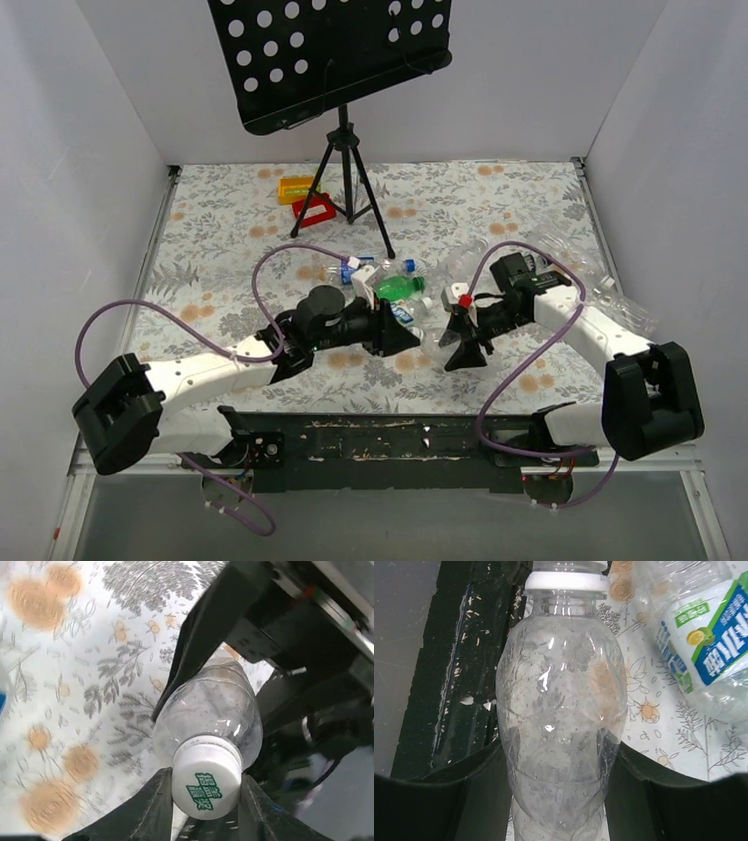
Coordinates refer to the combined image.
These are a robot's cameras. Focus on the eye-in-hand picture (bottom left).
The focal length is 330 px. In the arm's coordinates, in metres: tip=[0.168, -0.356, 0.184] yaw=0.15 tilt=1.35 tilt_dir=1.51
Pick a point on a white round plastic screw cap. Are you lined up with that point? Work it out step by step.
White round plastic screw cap: at (206, 780)
Spot straight below the gripper: (68, 818)
Gap right in the image ≈ -0.012 m (measured in the arm's xy plane; from this camera angle, the point appears right of the landing spot)
Gap up in the image ≈ -0.004 m
Image right, in the arm's axes = (cos(yaw), sin(yaw)) = (cos(0.15), sin(0.15)) = (0.989, 0.149)
Image up, in the arm's axes = (-sin(yaw), cos(yaw)) = (-0.149, 0.989)
Move = gap right × image right + gap up × image up = -0.012 × (0.989, 0.149) + (-0.004) × (-0.149, 0.989) = (-0.011, -0.006) m
New position = tip + move = (0.168, -0.356) + (-0.011, -0.006) = (0.157, -0.362) m
Distance to move = √((-0.011)² + (-0.006)²) = 0.013 m
Lined up (within 0.02 m)? 0.013 < 0.02, so yes
